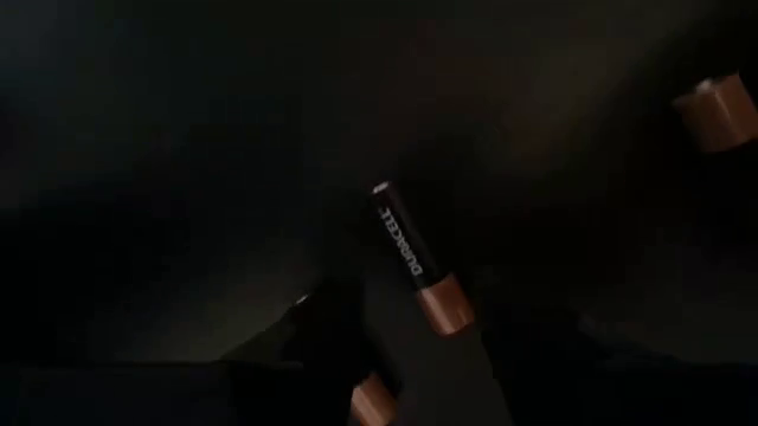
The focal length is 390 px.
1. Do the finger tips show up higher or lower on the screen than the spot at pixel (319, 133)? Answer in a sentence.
In the image, the finger tips appear lower than the spot at pixel (319, 133).
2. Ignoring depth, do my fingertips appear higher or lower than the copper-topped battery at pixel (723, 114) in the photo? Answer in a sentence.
The fingertips are lower in the photo.
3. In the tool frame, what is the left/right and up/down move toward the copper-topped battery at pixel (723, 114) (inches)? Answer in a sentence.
Shift 3.2 in right and 1.8 in up.
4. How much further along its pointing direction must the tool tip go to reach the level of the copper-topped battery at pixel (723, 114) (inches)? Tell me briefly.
Roughly 0.3 in.
